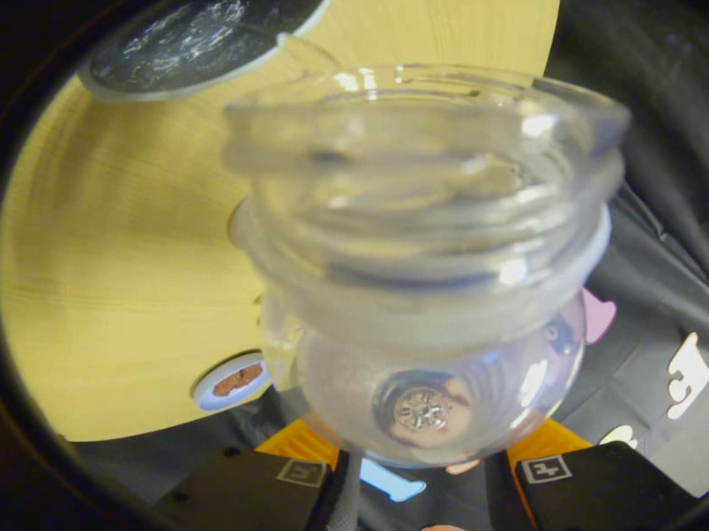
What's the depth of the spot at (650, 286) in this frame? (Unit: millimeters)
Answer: 557 millimeters.
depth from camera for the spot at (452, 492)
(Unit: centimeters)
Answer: 56.6 centimeters.
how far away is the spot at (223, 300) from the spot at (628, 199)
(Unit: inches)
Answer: 44.2 inches.
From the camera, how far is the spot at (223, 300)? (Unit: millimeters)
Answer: 370 millimeters.
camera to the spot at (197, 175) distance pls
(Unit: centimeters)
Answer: 22.6 centimeters.
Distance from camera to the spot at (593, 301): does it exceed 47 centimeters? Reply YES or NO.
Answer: YES.
